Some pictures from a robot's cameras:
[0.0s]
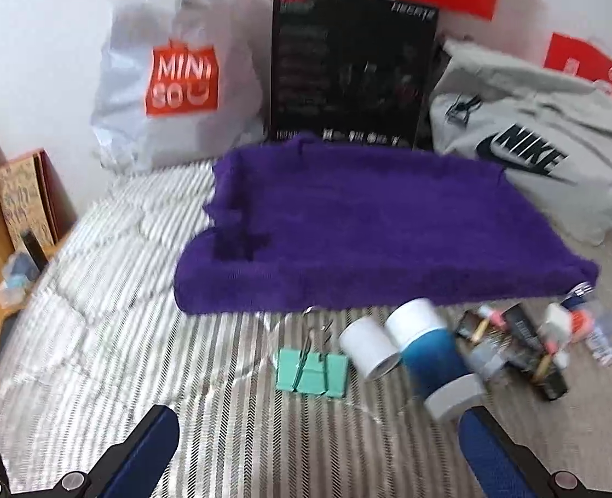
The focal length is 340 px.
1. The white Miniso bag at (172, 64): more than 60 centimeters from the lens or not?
no
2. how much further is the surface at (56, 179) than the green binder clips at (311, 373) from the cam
37.8 centimeters
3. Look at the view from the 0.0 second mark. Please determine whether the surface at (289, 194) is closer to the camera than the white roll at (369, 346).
no
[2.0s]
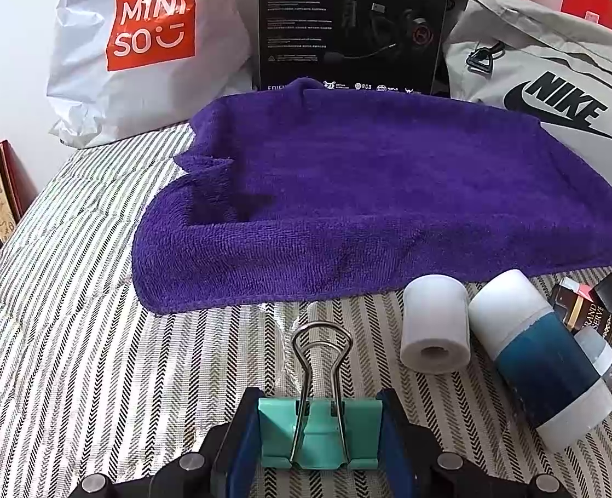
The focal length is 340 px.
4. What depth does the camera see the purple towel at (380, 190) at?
21.4 centimeters
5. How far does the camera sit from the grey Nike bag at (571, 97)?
25.8 centimeters
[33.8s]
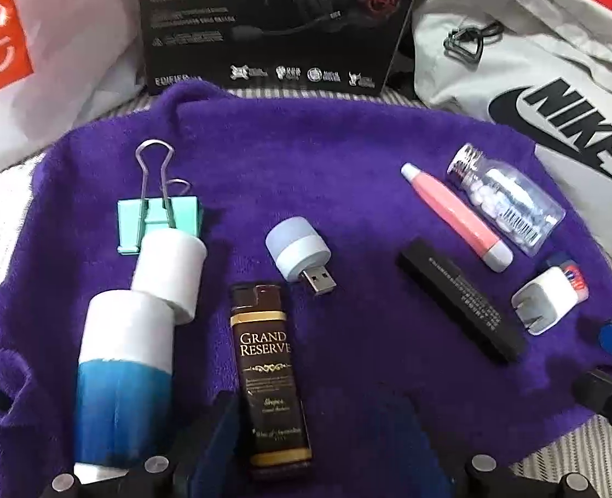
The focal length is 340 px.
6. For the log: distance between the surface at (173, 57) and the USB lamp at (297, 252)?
21.1 centimeters
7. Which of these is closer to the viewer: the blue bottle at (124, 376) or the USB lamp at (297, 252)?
the blue bottle
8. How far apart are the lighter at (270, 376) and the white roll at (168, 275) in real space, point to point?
5.4 centimeters
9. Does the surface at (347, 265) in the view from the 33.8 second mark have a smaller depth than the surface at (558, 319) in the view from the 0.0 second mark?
yes
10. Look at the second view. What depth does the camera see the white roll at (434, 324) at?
11.6 centimeters
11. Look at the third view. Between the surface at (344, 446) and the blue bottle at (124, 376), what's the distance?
8.4 centimeters
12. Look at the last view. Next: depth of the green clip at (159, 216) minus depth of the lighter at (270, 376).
3.1 centimeters
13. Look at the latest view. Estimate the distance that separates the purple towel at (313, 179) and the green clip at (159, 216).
9.0 centimeters
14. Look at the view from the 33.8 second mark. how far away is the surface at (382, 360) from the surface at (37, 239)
17.1 centimeters
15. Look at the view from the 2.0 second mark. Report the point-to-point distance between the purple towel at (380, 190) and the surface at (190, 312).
13.8 centimeters
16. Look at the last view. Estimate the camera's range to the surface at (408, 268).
16.0 centimeters
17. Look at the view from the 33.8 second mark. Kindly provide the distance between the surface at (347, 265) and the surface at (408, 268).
3.0 centimeters
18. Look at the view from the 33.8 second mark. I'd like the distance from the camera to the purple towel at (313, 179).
19.5 centimeters
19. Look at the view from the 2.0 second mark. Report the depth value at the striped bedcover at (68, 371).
12.2 centimeters
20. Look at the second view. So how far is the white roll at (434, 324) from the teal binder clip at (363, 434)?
4.8 centimeters
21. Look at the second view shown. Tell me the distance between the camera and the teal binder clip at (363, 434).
9.5 centimeters
